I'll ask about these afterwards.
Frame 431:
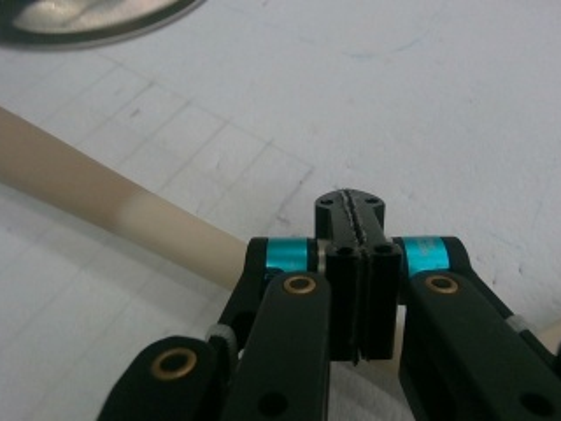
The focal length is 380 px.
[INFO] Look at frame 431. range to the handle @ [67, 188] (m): 0.132
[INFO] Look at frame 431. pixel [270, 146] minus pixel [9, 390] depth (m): 0.038
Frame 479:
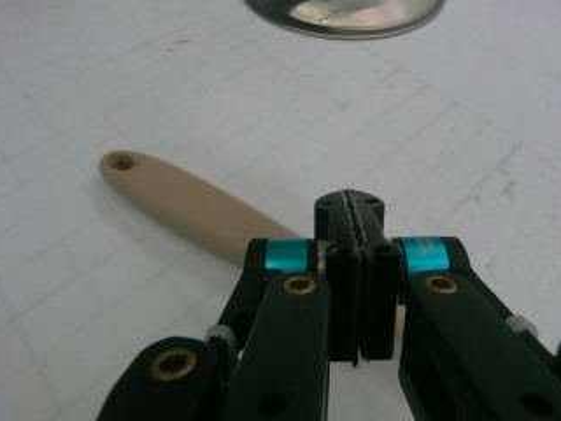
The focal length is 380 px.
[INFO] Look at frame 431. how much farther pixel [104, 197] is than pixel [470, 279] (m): 0.056
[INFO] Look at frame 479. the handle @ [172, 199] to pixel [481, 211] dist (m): 0.130
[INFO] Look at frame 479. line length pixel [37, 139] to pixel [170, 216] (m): 0.090
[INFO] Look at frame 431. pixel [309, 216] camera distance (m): 0.128
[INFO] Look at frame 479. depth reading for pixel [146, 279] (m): 0.147
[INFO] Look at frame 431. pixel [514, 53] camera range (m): 0.167
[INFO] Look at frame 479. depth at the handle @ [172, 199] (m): 0.157
